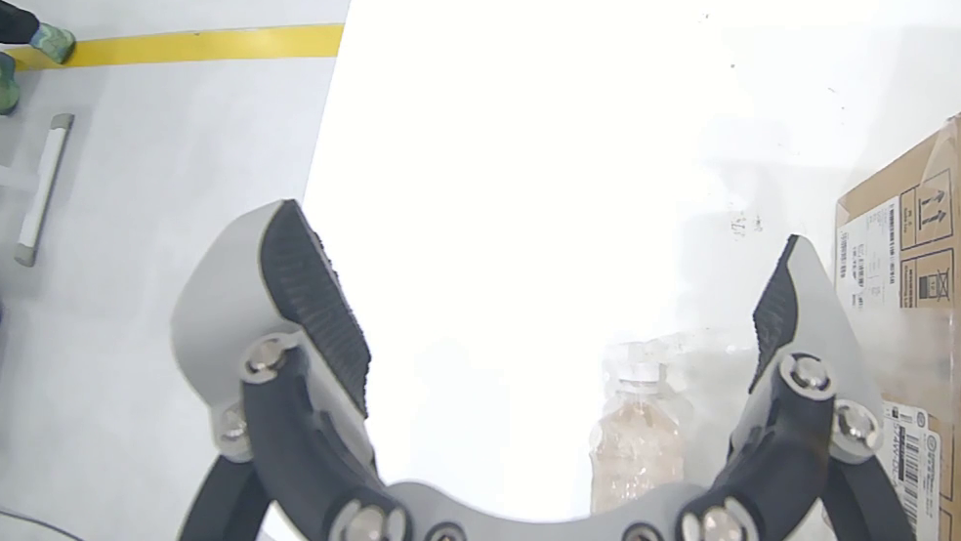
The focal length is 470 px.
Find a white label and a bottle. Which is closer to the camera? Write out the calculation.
White label: pixel (867, 257), depth ≈ 27.1 cm
Bottle: pixel (638, 443), depth ≈ 32.1 cm
Comparison: 27.1 < 32.1
Answer: white label
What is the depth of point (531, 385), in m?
0.375
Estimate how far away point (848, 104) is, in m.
0.387
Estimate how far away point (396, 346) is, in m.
0.402
